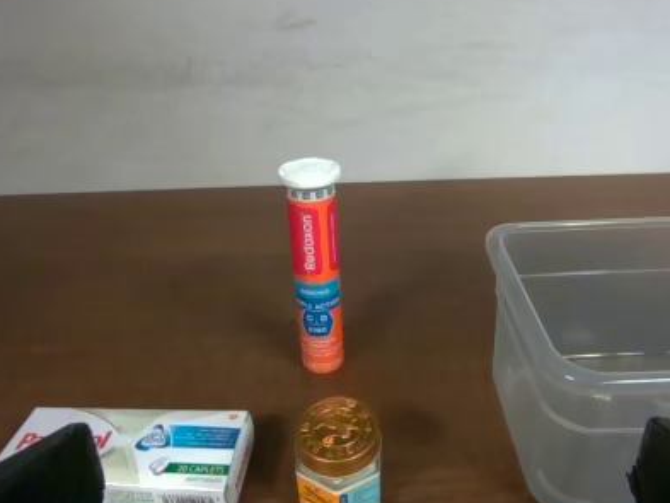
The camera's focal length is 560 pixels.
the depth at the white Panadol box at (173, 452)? Around 26.6 centimeters.
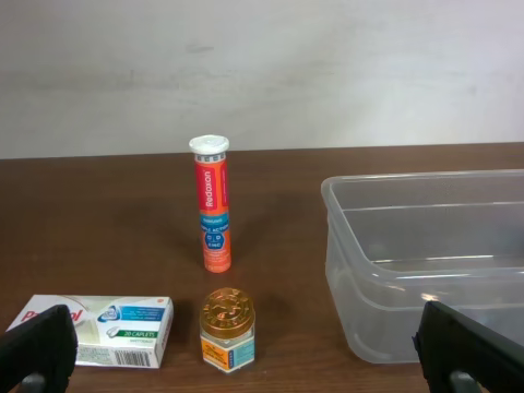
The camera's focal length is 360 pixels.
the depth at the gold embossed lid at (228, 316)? Around 24.6 centimeters.
